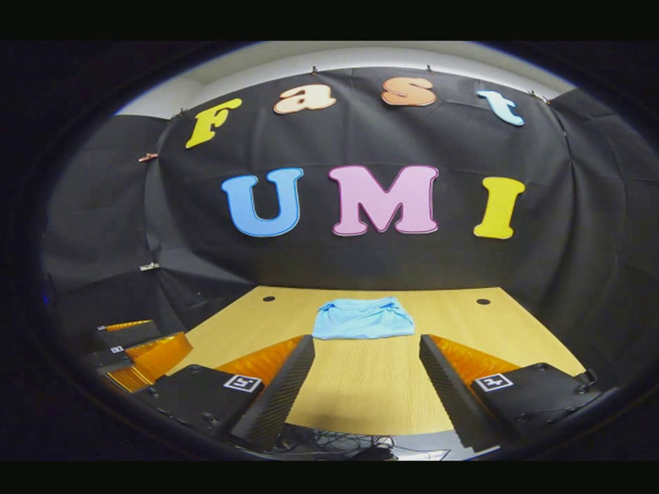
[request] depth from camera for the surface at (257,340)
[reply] ~57 centimeters.
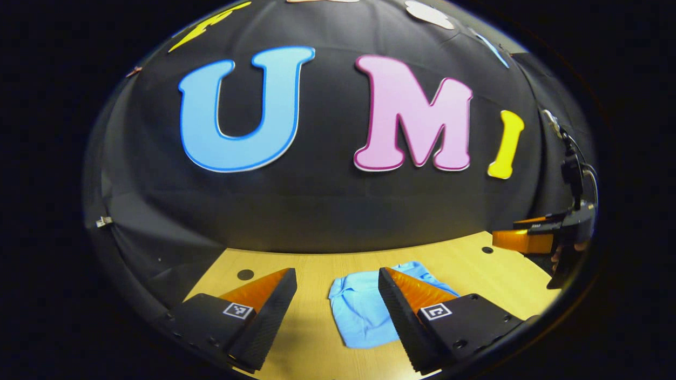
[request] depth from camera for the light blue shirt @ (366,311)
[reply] ~28 centimeters.
